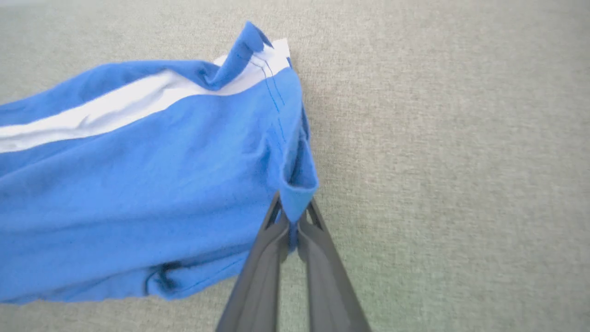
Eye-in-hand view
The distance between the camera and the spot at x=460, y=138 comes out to 143 millimeters.
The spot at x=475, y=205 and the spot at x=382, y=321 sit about 84 millimeters from each other.
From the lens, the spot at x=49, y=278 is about 122 millimeters away.
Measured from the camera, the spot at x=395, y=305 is 116 millimeters away.
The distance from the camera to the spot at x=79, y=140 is 161 millimeters.
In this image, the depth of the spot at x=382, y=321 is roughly 114 millimeters.
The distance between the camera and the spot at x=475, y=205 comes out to 128 millimeters.
